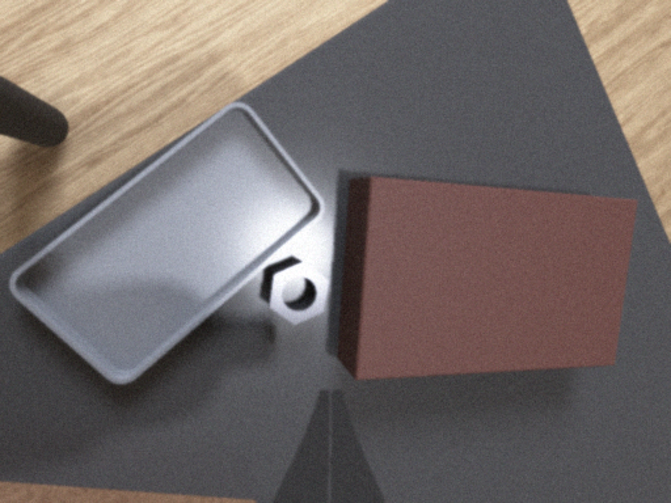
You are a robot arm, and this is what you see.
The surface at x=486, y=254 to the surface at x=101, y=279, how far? 17 cm
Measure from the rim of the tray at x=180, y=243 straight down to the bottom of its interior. 1 cm
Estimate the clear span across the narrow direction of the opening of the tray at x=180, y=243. 6 cm
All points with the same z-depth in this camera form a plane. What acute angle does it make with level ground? 19°
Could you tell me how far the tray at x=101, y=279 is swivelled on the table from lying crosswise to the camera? 39°
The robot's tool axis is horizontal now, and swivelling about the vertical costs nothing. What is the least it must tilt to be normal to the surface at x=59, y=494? 0°
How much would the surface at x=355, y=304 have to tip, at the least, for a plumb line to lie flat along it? 1°
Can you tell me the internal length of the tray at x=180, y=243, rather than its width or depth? 12 cm
